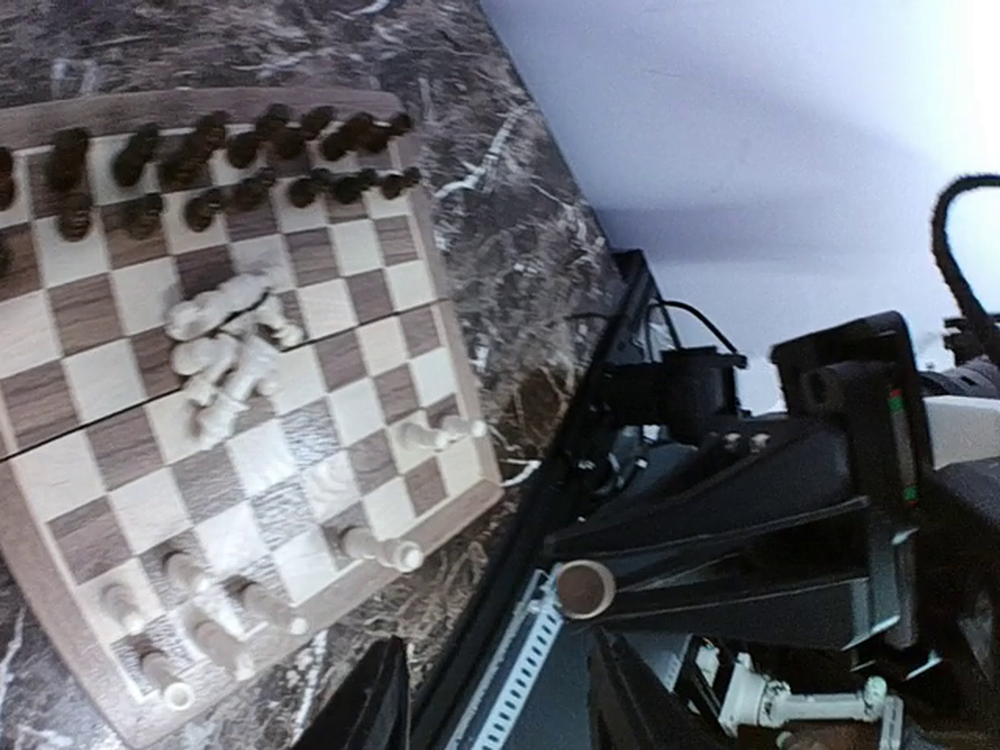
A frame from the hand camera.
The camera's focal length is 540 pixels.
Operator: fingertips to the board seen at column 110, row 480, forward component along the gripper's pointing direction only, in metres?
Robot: Looks like 0.085 m.
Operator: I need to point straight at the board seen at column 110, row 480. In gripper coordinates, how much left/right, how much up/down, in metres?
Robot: Shift 0.158 m left and 0.025 m down.
